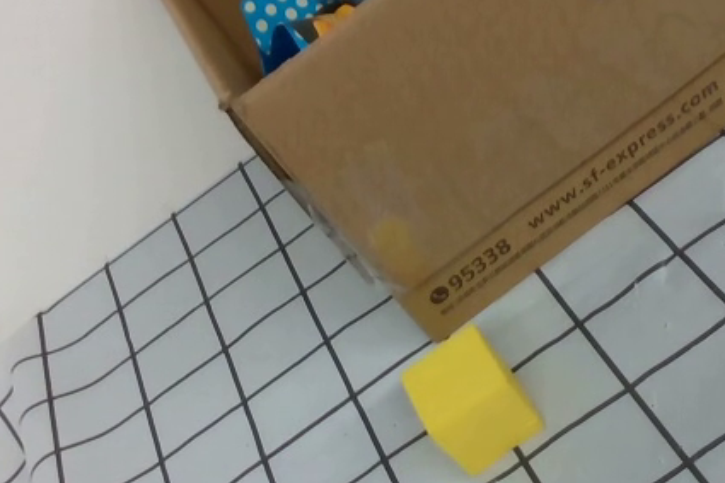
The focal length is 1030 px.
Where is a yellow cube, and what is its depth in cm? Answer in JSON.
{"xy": [471, 405], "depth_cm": 37.6}
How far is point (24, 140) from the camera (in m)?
0.535
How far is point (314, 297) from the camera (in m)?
0.501
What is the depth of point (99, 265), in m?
0.597
